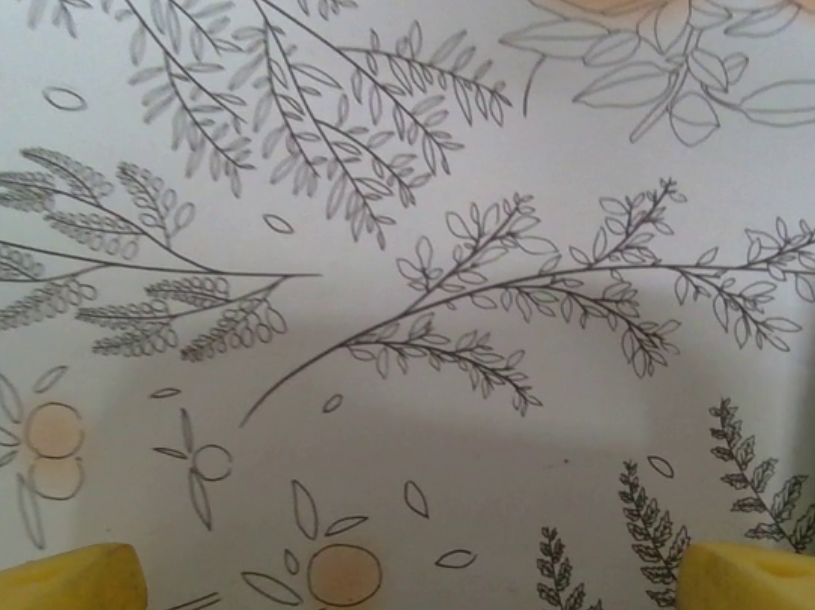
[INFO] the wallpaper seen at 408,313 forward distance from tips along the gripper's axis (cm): 2.8
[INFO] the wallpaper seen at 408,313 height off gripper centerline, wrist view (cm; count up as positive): 3.3
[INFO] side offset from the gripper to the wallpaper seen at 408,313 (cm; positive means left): 0.4
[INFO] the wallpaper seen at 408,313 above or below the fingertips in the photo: above
